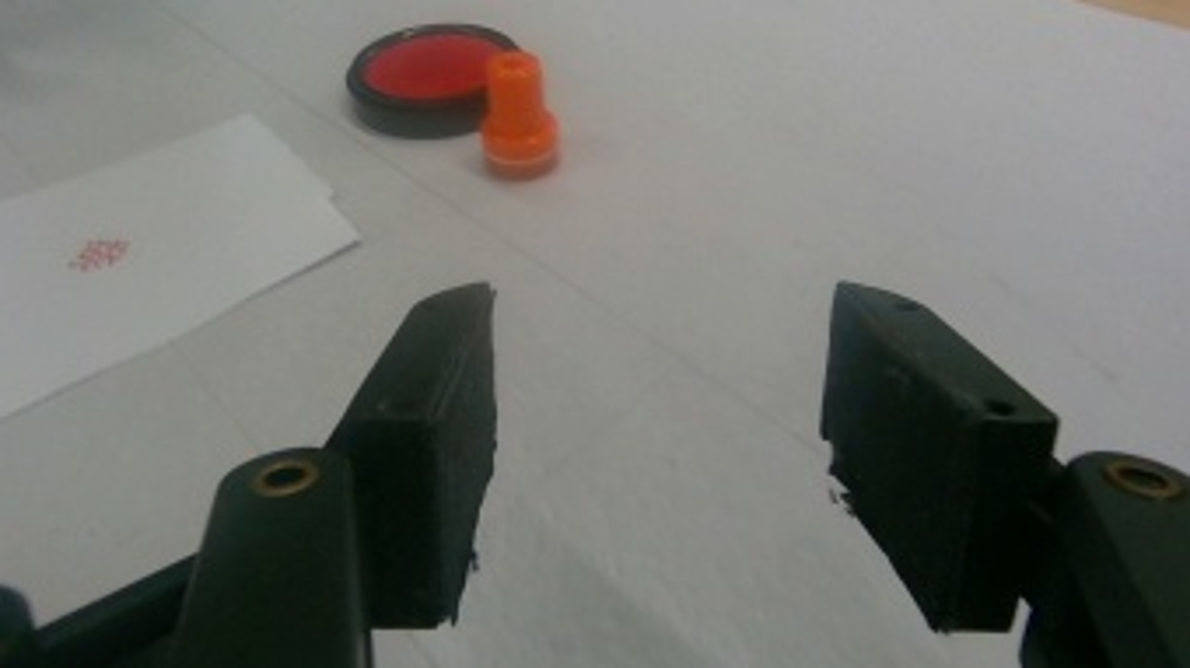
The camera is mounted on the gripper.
The true length of the orange plastic stamp at (519, 127), not its pixel size, is 4.0 centimeters.
From the image, the width of the orange plastic stamp at (519, 127) is estimated at 2.1 centimeters.
From the look of it, the white paper sheet at (19, 295) is 22.3 centimeters from the camera.
From the lens, the orange plastic stamp at (519, 127) is about 25.3 centimeters away.
